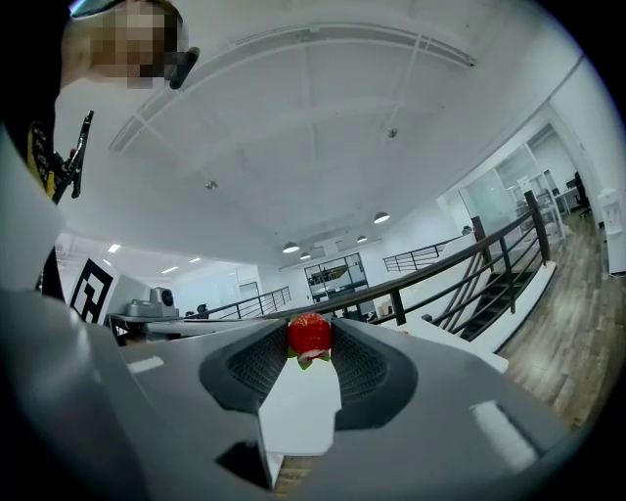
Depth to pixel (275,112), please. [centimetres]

182.1 cm.

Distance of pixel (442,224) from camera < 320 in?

Yes.

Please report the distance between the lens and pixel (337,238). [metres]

7.521 m.

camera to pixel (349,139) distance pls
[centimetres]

275.7 cm.

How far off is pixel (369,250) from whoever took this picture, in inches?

344.9 in.

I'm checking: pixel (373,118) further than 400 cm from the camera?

No.

